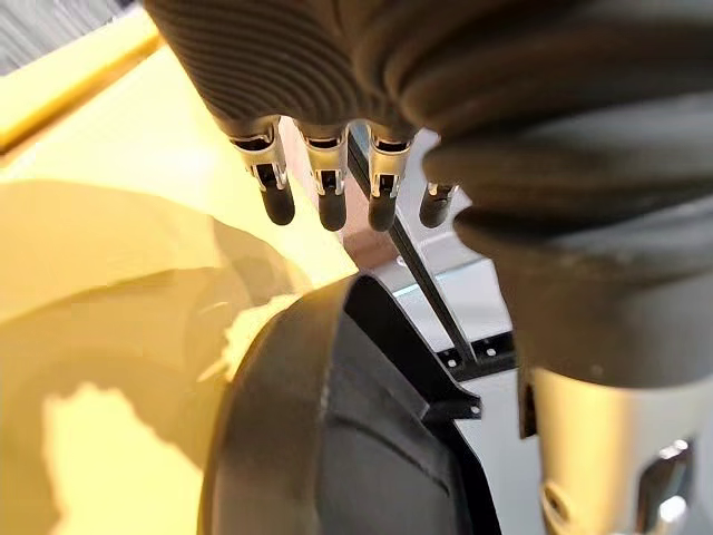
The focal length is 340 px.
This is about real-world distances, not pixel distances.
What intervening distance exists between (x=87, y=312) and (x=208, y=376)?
0.040m

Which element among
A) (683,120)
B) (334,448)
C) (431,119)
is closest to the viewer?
(683,120)

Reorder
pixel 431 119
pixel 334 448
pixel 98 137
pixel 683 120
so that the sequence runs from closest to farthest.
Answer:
pixel 683 120 < pixel 431 119 < pixel 98 137 < pixel 334 448

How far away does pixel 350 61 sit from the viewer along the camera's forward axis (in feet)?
0.211

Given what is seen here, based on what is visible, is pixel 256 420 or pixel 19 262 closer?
pixel 19 262

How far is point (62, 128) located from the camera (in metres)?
0.095

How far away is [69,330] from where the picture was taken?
0.078m

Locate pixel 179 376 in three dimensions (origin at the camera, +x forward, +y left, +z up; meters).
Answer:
(0.101, 0.055, -0.029)

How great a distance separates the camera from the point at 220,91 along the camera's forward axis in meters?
0.076

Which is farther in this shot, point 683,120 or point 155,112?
point 155,112

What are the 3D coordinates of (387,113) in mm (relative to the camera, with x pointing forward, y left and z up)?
(79, -5, 39)

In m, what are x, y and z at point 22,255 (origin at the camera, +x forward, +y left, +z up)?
(0.074, 0.076, 0.005)

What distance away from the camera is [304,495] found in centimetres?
8.7

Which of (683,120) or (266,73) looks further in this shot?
(266,73)

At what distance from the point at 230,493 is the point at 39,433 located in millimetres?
49

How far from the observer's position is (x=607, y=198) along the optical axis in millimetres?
47

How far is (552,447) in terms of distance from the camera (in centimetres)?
6.9

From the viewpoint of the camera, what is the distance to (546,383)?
0.066 m

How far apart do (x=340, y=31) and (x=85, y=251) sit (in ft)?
0.271

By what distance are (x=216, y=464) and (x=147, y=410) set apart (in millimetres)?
27

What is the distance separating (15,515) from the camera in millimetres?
60

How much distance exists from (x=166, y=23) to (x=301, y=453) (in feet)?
0.333

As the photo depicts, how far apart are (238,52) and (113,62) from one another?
0.329ft
